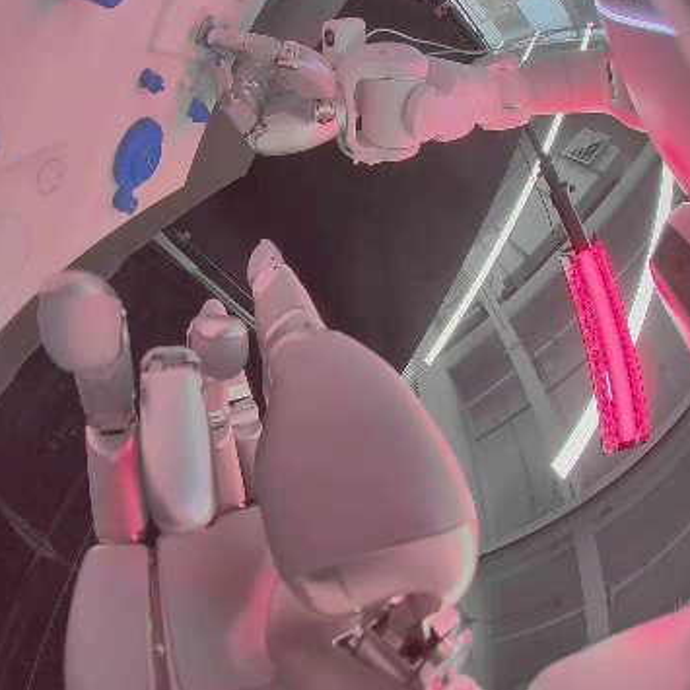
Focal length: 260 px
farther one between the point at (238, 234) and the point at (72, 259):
the point at (238, 234)
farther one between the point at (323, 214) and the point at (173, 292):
the point at (323, 214)
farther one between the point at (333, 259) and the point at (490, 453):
the point at (490, 453)
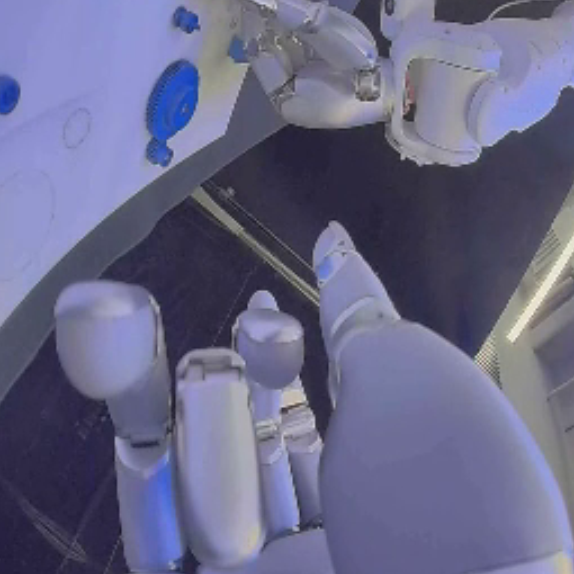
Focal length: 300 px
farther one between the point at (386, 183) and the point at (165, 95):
the point at (386, 183)
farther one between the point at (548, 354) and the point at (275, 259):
the point at (548, 354)
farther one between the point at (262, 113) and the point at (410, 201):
the point at (410, 201)
